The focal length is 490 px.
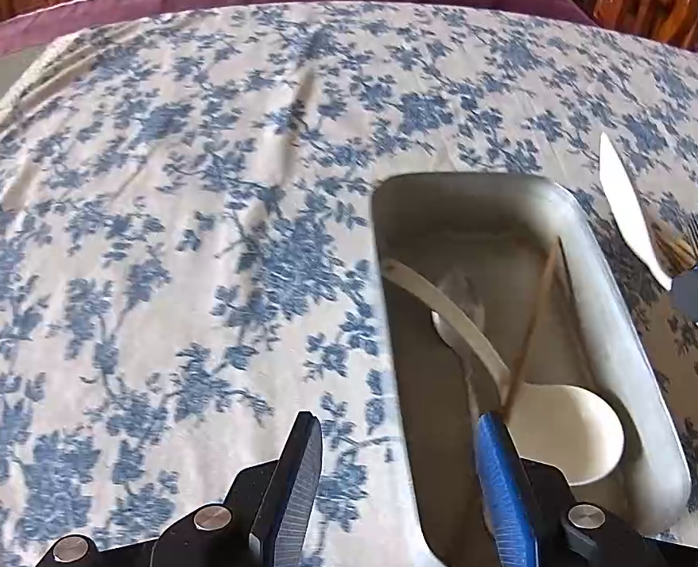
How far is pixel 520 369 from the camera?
252 millimetres

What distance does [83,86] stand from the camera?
45.6 cm

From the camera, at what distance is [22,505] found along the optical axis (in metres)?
0.200

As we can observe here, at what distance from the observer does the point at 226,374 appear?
253 mm

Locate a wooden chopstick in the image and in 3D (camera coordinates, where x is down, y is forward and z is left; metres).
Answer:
(532, 327), at (0.025, 0.268, -0.106)

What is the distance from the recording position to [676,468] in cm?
16.7

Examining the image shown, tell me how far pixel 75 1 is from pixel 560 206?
1.331 m

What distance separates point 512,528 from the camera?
0.078 m

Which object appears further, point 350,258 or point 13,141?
point 13,141

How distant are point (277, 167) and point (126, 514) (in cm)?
25.4

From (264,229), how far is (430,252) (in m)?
0.109

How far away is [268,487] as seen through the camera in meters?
0.089

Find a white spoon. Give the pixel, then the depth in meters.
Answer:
[569, 422], 0.210 meters

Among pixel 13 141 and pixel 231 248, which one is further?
pixel 13 141

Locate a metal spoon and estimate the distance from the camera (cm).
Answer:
[447, 330], 25.9 cm

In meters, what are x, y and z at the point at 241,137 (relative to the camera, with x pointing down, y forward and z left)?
(-0.118, 0.381, 0.089)

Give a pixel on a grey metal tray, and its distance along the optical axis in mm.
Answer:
(634, 354), 203 mm

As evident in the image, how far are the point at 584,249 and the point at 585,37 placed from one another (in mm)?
486

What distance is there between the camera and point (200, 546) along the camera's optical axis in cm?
7.0

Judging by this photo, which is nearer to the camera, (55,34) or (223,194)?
(223,194)

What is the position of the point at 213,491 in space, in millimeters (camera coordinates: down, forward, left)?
(99, 214, 67)
